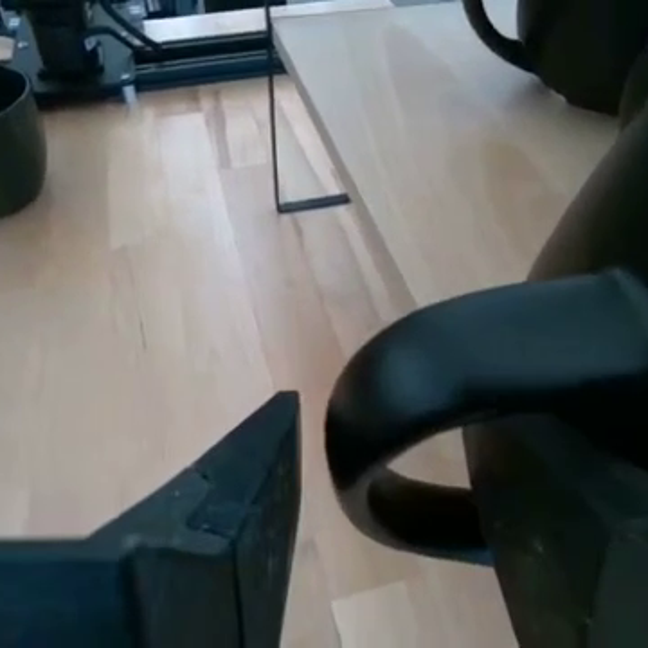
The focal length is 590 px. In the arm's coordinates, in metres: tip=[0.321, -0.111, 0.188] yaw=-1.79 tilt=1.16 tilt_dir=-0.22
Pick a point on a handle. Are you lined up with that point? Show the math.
Handle: pixel (558, 348)
Going straight down, the gripper lands at: (377, 424)
Gap right in the picture ≈ 0.026 m
Gap up in the picture ≈ -0.003 m
Picture right, in the arm's axes = (cos(yaw), sin(yaw)) = (cos(-1.79), sin(-1.79)) = (-0.217, -0.976)
Picture up, in the arm's axes = (-sin(yaw), cos(yaw)) = (0.976, -0.217)
Move = gap right × picture right + gap up × picture up = 0.026 × (-0.217, -0.976) + (-0.003) × (0.976, -0.217) = (-0.009, -0.025) m
New position = tip + move = (0.321, -0.111) + (-0.009, -0.025) = (0.312, -0.136) m
Length of the move = √((-0.009)² + (-0.025)²) = 0.027 m
Lined up (within 0.02 m)? 0.027 ≥ 0.02, so no
